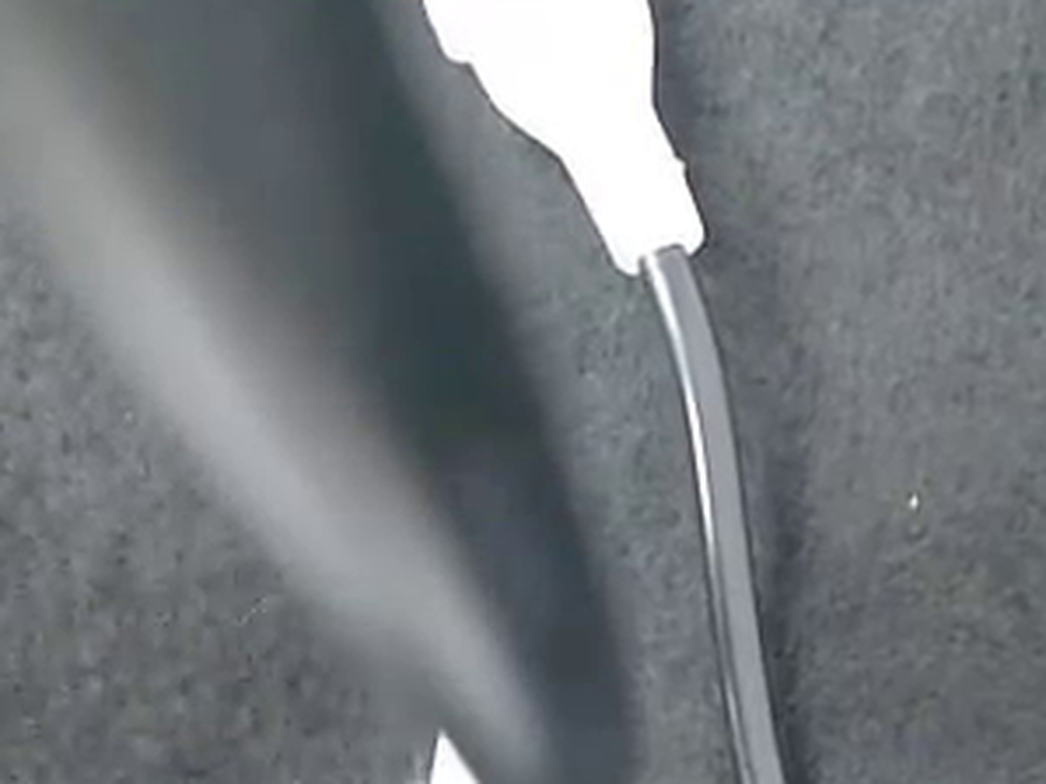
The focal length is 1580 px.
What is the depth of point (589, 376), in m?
0.17
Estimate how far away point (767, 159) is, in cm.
17.3
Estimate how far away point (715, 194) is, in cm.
17.4
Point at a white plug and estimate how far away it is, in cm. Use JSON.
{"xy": [536, 5], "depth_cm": 17.3}
